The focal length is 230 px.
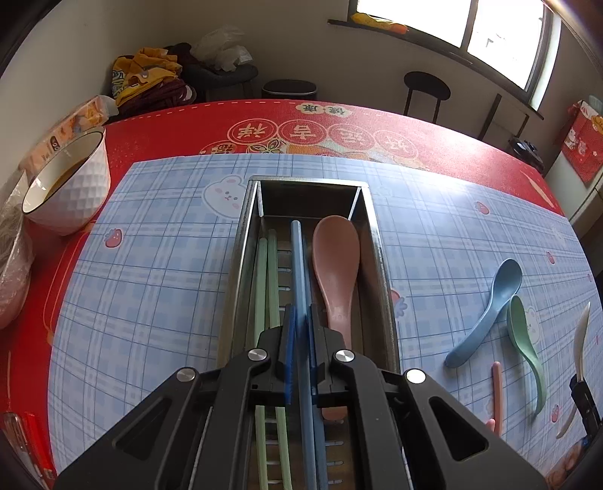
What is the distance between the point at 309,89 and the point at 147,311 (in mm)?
988

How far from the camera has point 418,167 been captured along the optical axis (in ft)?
0.909

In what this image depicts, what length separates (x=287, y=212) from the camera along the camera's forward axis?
0.661 feet

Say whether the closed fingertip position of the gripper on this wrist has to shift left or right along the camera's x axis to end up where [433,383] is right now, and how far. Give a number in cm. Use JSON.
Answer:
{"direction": "right", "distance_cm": 4.4}

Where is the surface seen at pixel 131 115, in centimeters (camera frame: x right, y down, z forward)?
(-44.2, -35.5, 41.0)

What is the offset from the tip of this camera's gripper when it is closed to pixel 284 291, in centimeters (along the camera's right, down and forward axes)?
(-1.1, -0.5, 3.7)

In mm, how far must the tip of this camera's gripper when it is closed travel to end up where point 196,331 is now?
78

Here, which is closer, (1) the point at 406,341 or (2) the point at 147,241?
(1) the point at 406,341

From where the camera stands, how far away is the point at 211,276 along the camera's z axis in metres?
0.172

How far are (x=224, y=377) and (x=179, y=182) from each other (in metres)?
0.233

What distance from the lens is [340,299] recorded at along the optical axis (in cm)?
15.2

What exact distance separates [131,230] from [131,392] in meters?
0.156

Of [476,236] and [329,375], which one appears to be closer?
[329,375]

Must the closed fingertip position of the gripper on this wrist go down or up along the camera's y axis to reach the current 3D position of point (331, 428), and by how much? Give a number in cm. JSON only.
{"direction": "down", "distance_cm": 7.8}

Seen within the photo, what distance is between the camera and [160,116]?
13.59 inches

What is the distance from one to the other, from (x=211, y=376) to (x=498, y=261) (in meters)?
0.293

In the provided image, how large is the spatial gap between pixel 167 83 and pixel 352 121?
0.533m

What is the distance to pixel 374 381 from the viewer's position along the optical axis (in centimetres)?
6.3

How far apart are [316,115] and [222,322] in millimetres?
355

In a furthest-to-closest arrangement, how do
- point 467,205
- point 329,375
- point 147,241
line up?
1. point 467,205
2. point 147,241
3. point 329,375

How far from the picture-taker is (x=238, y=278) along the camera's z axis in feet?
0.424

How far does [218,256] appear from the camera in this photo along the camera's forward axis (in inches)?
7.15

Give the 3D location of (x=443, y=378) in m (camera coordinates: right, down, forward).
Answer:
(0.110, 0.098, 0.133)

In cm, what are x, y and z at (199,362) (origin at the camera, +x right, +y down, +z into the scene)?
(-6.8, 7.6, 13.5)

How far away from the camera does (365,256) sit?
16.0 cm

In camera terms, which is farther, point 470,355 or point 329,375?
point 470,355

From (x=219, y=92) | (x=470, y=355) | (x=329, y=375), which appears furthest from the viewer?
(x=219, y=92)
